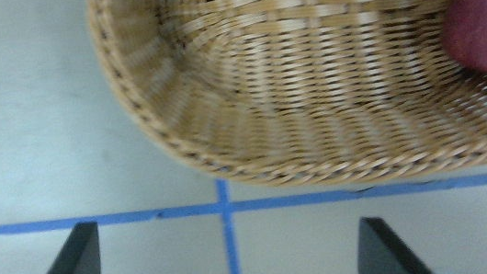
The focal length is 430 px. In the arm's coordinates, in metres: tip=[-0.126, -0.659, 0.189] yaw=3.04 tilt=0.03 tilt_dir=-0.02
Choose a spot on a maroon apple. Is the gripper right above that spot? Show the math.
Maroon apple: pixel (465, 22)
Where the gripper would land: (218, 134)
Error right in the image ~ 0.163 m
Error up in the image ~ 0.075 m
Image right, in the arm's axes = (cos(yaw), sin(yaw)) = (cos(3.04), sin(3.04)) = (-0.995, 0.101)
Image up, in the arm's axes = (-sin(yaw), cos(yaw)) = (-0.101, -0.995)
Move = error right * image right + error up * image up = 0.163 * (-0.995, 0.101) + 0.075 * (-0.101, -0.995) = (-0.170, -0.058) m
Goal = tip + move = (-0.126, -0.659) + (-0.170, -0.058) = (-0.296, -0.717) m
Distance to move = sqrt((-0.170)**2 + (-0.058)**2) = 0.180 m
Lined up (within 0.02 m)? 0.180 >= 0.02, so no
